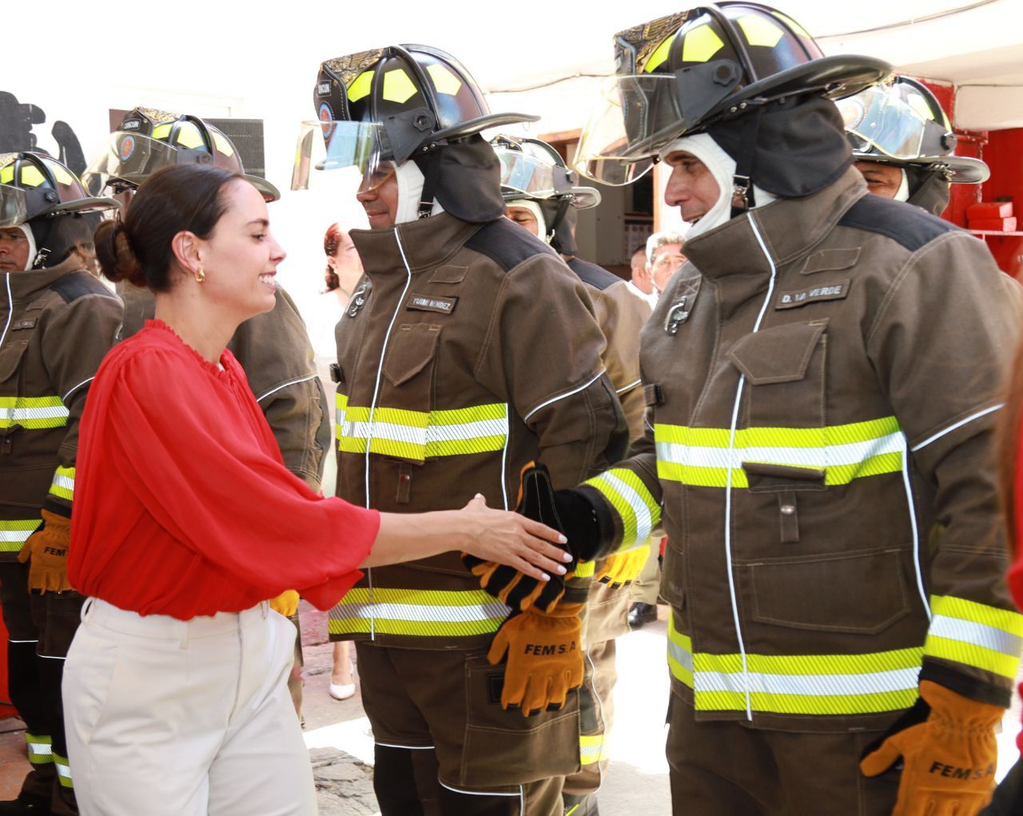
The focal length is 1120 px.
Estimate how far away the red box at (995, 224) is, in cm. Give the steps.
Endpoints: (967, 226), (1016, 223)
Actual span ≈ 37.7 cm
Span in pixels = √((1016 − 967)² + (226 − 223)²) = 49 px
Depth = focal length × actual span / span in pixels = 1120 × 37.7 / 49 = 861.7 cm
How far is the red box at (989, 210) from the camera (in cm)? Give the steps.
Endpoints: (966, 211), (1013, 210)
Actual span ≈ 36.5 cm
Span in pixels = √((1013 − 966)² + (211 − 210)²) = 47 px
Depth = focal length × actual span / span in pixels = 1120 × 36.5 / 47 = 869.8 cm
